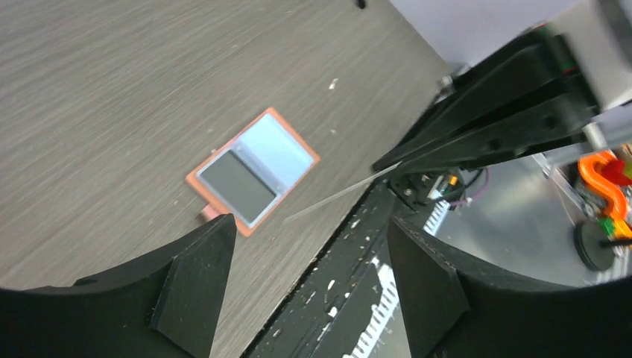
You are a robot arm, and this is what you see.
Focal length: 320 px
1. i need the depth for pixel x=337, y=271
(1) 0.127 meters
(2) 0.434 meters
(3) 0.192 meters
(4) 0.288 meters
(2) 0.434 meters
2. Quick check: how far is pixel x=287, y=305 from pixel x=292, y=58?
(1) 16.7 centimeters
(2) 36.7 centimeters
(2) 36.7 centimeters
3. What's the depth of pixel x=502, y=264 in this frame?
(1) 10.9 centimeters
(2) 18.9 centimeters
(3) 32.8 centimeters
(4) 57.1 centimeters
(4) 57.1 centimeters
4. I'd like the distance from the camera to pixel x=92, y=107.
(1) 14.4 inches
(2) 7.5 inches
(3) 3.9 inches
(1) 14.4 inches
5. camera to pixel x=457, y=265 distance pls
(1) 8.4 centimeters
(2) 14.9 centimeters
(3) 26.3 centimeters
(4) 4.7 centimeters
(1) 8.4 centimeters
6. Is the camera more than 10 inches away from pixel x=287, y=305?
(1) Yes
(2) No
(1) Yes
